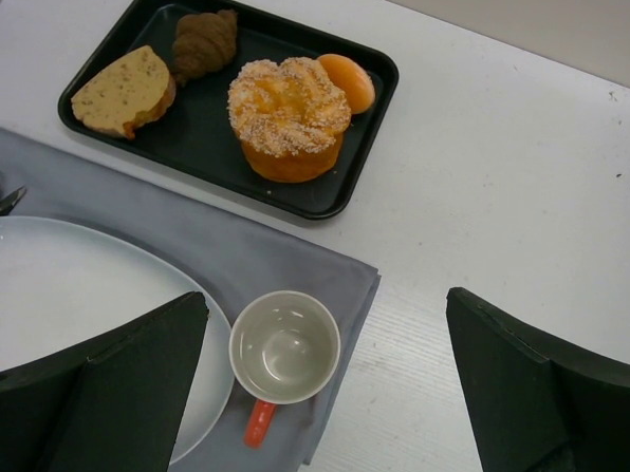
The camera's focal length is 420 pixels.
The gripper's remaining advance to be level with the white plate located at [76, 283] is 0.148 m.
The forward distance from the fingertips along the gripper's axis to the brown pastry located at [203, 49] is 0.393 m.
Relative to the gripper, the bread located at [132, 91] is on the left.
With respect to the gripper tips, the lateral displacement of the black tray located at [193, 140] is 0.158 m to the left.
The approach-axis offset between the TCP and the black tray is 0.311 m.
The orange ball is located 0.368 m from the end effector's fingertips.
